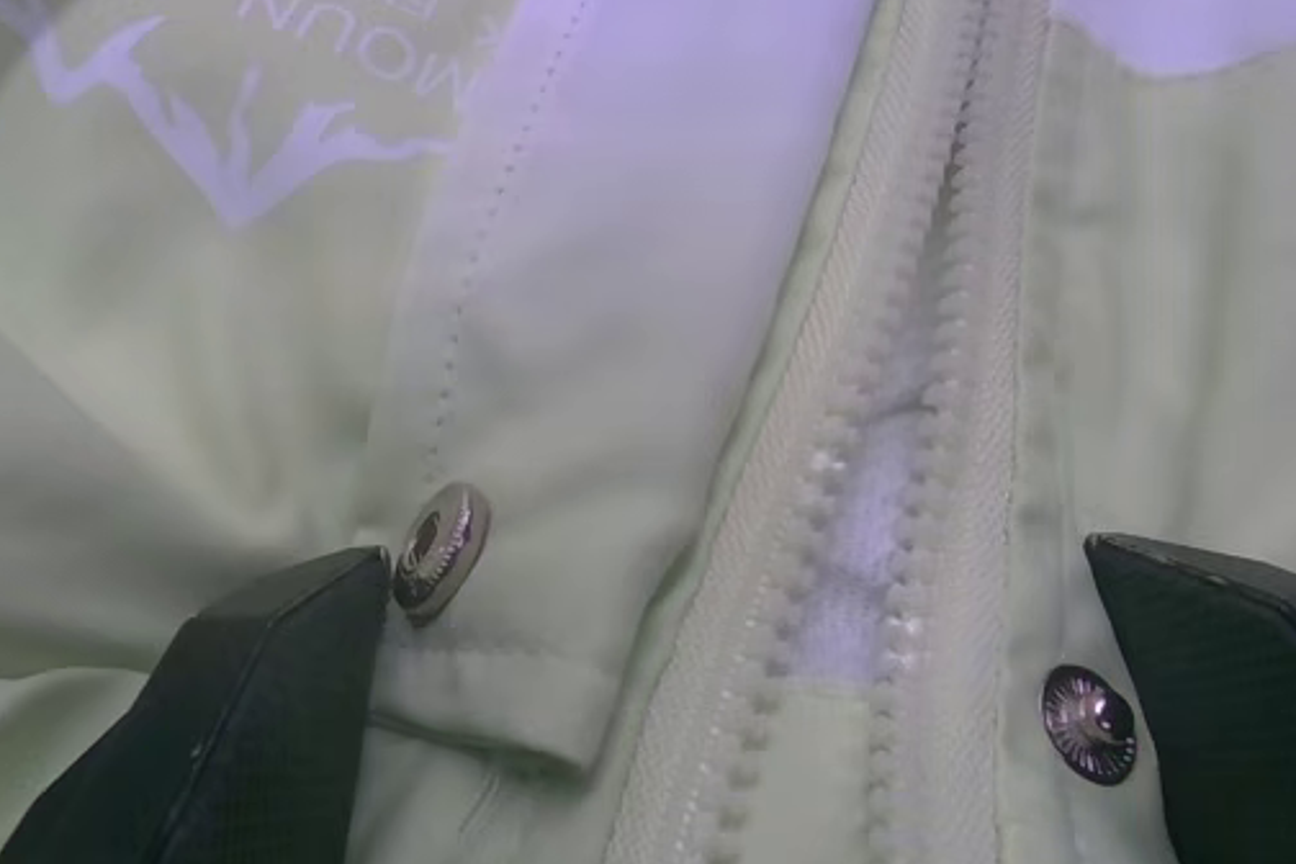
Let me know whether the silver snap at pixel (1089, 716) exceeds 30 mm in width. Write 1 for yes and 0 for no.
0

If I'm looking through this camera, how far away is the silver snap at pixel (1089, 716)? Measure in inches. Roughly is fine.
About 3 in from the camera.

